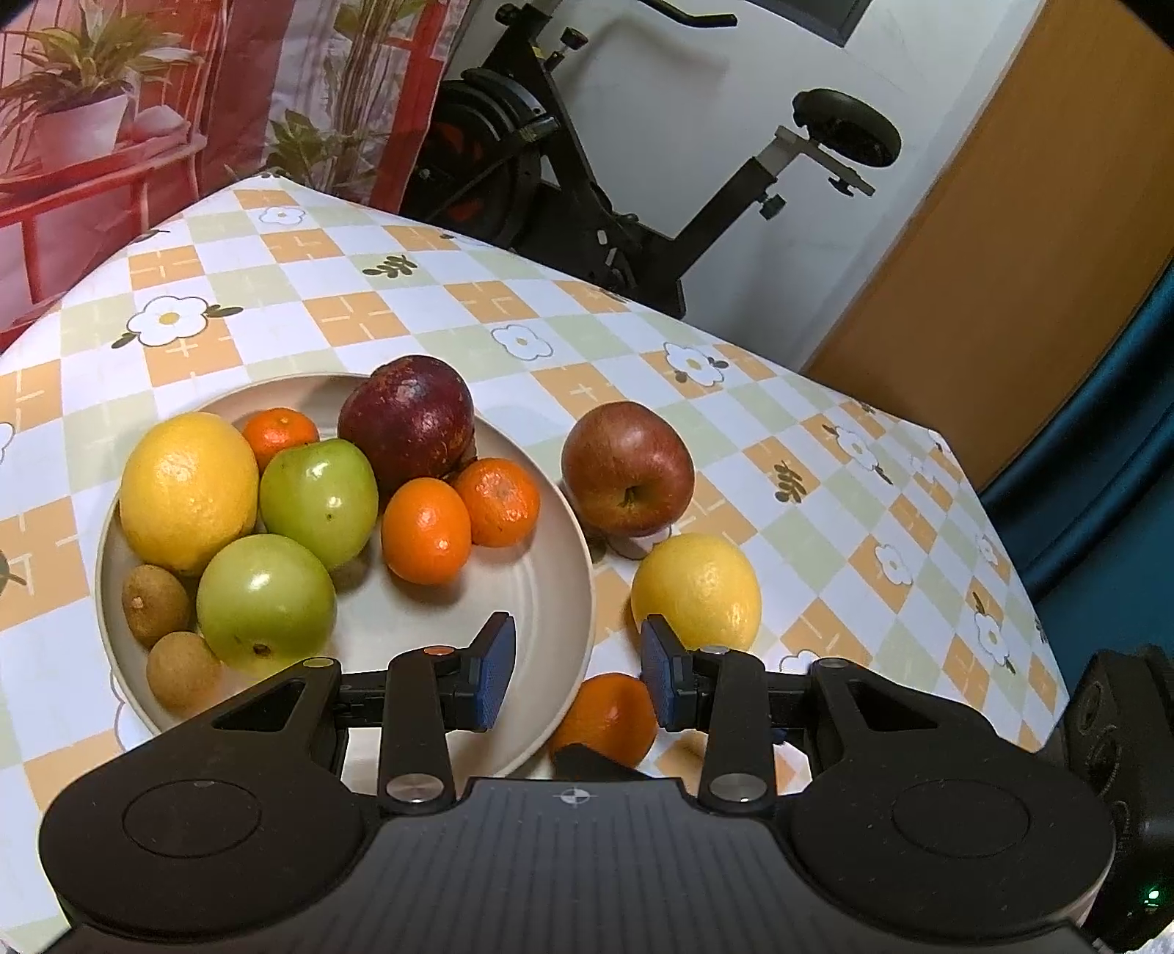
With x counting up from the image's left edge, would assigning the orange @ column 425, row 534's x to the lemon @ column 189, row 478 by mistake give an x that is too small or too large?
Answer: too large
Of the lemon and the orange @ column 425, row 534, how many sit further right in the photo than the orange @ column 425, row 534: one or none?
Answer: none
